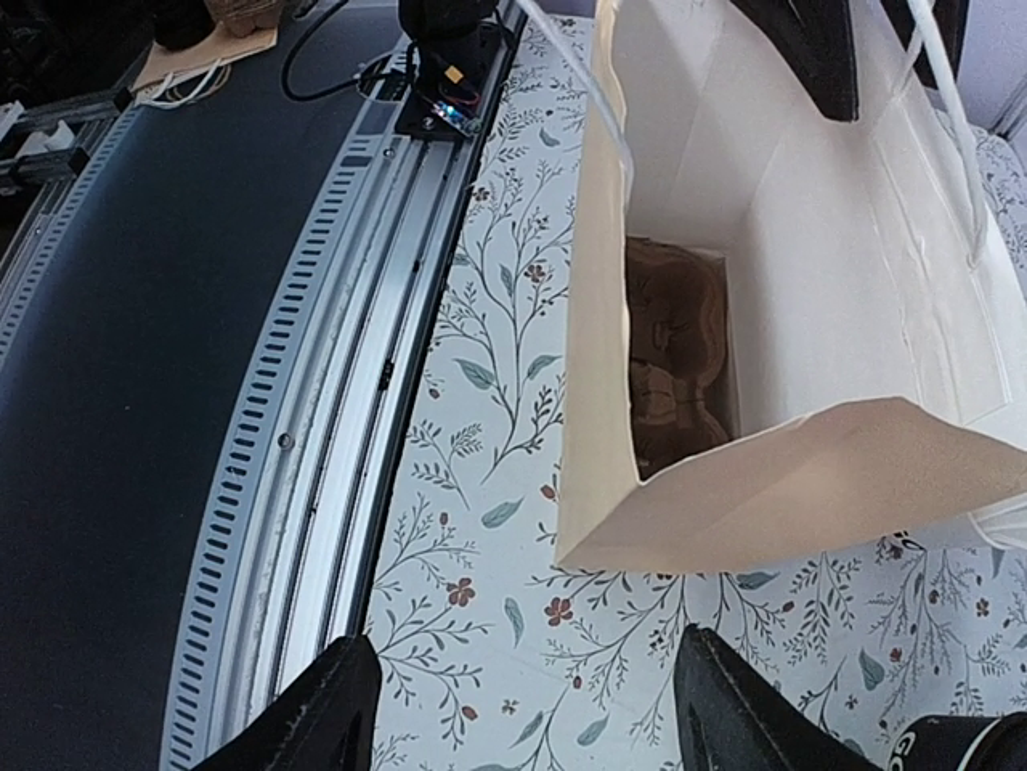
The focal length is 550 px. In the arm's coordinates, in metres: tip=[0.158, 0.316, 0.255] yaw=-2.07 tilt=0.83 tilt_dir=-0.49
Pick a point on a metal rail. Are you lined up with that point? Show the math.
Metal rail: at (321, 402)
Going straight down, the gripper lands at: (524, 616)
Offset right in the picture ≈ -0.143 m
Offset up in the picture ≈ 0.145 m
Picture right, in the arm's axes = (cos(yaw), sin(yaw)) = (cos(-2.07), sin(-2.07)) = (-0.479, -0.878)
Picture up, in the arm's axes = (-sin(yaw), cos(yaw)) = (0.878, -0.479)
Move = offset right × picture right + offset up × picture up = -0.143 × (-0.479, -0.878) + 0.145 × (0.878, -0.479) = (0.196, 0.056) m
Goal = tip + move = (0.158, 0.316) + (0.196, 0.056) = (0.354, 0.372) m
Length of the move = √(0.196² + 0.056²) = 0.204 m
Lined up (within 0.02 m)? 0.204 ≥ 0.02, so no
